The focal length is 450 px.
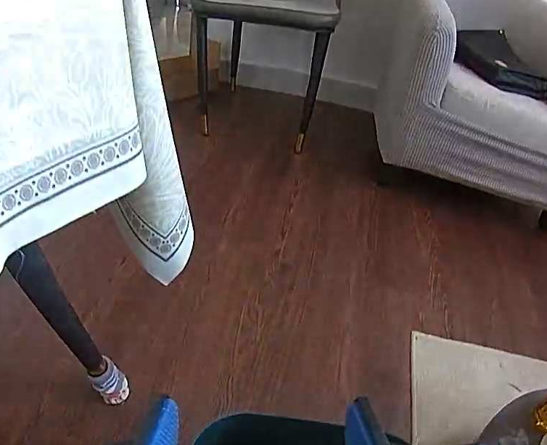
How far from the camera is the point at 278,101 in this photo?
167.3 cm

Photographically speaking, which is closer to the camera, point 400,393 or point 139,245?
point 139,245

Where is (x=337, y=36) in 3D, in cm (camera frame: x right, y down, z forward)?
(23.8, -69.9, 155.3)

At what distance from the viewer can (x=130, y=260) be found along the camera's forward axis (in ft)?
2.965

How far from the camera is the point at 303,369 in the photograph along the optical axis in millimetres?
745

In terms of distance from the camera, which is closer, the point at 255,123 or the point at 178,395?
the point at 178,395

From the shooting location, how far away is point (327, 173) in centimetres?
128.2

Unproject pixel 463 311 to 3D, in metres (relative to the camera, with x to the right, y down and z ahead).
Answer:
(0.424, 0.185, 0.914)

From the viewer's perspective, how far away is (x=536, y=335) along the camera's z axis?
34.81 inches

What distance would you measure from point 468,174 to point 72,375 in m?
1.047

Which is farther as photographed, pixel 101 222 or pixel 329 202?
pixel 329 202

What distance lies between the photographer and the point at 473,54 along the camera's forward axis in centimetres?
118.3

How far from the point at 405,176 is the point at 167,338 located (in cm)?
90.8

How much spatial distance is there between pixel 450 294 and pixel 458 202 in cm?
42.9

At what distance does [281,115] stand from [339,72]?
0.305 m

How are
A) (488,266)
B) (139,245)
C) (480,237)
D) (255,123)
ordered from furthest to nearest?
(255,123), (480,237), (488,266), (139,245)

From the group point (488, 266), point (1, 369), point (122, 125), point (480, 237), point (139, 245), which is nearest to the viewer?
point (122, 125)

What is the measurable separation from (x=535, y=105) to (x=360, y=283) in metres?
0.731

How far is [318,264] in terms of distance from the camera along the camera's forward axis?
0.966 m

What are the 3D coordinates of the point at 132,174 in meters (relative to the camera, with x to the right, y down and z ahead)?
(-0.110, -0.040, 0.337)

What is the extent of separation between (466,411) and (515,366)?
18.6cm

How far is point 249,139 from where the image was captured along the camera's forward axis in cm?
138.7

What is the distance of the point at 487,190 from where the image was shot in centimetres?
113.4
